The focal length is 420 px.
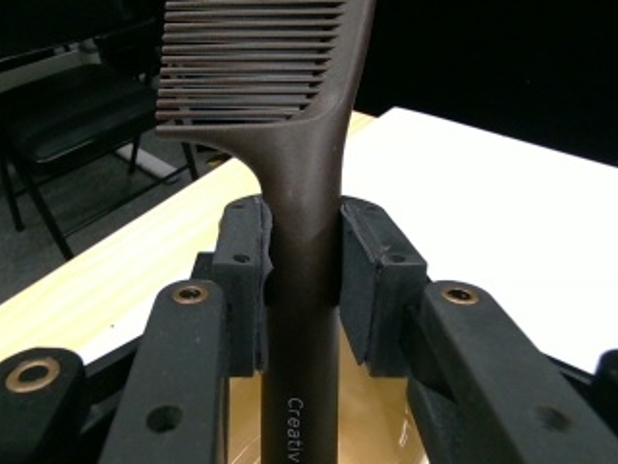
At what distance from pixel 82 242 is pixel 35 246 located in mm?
150

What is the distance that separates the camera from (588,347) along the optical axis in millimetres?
266

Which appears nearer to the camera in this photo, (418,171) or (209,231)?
(209,231)

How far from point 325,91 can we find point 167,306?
0.060 meters

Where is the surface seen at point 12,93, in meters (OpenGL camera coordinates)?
(-0.739, 0.345, -0.979)

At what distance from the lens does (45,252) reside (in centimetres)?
118.2

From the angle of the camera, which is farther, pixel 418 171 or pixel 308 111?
pixel 418 171

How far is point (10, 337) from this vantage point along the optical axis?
0.889ft

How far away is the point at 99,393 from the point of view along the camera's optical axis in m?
0.065

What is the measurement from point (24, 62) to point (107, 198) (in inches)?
18.41

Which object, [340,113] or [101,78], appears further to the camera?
[101,78]

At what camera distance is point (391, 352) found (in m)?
0.086

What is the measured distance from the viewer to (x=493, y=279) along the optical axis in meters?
0.303

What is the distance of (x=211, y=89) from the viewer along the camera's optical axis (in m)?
0.097

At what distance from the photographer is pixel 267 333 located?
0.101 meters

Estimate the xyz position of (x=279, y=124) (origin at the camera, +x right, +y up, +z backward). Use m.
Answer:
(-0.007, 0.025, -0.096)

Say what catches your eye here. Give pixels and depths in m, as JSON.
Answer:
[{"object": "dark brown comb", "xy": [302, 145], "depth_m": 0.097}]

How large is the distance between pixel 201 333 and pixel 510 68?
957mm
